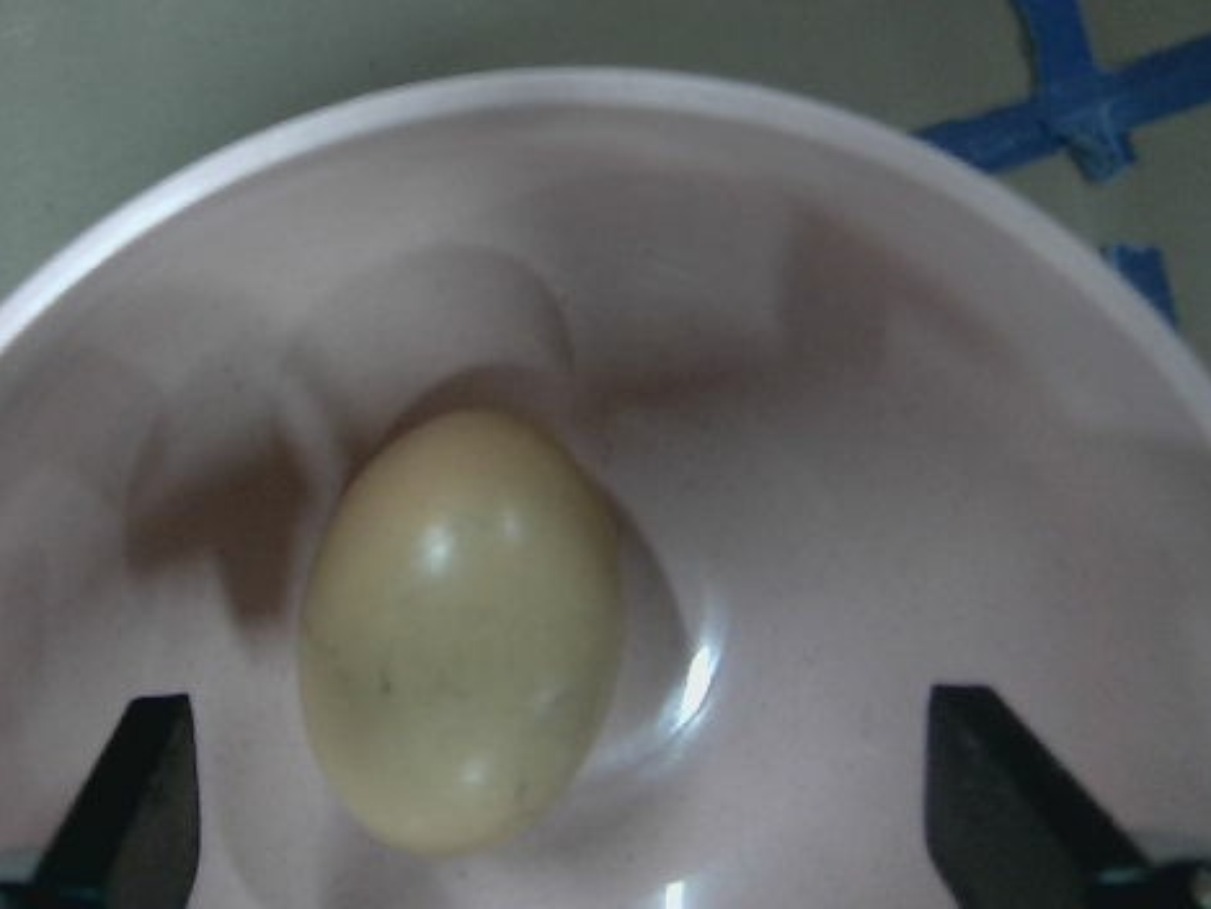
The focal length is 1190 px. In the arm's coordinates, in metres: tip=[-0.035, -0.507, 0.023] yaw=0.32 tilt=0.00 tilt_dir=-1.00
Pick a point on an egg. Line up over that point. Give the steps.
Egg: pixel (460, 639)
Spot straight below the gripper: (551, 721)
Gap right in the image ≈ -0.011 m
Gap up in the image ≈ 0.016 m
Image right, in the arm's axes = (cos(yaw), sin(yaw)) = (cos(0.32), sin(0.32)) = (0.949, 0.315)
Image up, in the arm's axes = (-sin(yaw), cos(yaw)) = (-0.315, 0.949)
Move = gap right * image right + gap up * image up = -0.011 * (0.949, 0.315) + 0.016 * (-0.315, 0.949) = (-0.015, 0.012) m
Target = tip + move = (-0.035, -0.507) + (-0.015, 0.012) = (-0.050, -0.495) m
Distance to move = sqrt((-0.015)^2 + 0.012^2) = 0.019 m
Lined up before moving (within 0.02 m)? 0.019 < 0.02, so yes
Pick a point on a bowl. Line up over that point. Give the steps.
Bowl: pixel (902, 445)
Spot straight below the gripper: (551, 721)
Gap right in the image ≈ 0.050 m
Gap up in the image ≈ 0.035 m
Image right, in the arm's axes = (cos(yaw), sin(yaw)) = (cos(0.32), sin(0.32)) = (0.949, 0.315)
Image up, in the arm's axes = (-sin(yaw), cos(yaw)) = (-0.315, 0.949)
Move = gap right * image right + gap up * image up = 0.050 * (0.949, 0.315) + 0.035 * (-0.315, 0.949) = (0.036, 0.049) m
Target = tip + move = (-0.035, -0.507) + (0.036, 0.049) = (0.001, -0.458) m
Distance to move = sqrt(0.036^2 + 0.049^2) = 0.061 m
Lined up before moving (within 0.02 m)? 0.061 >= 0.02, so no
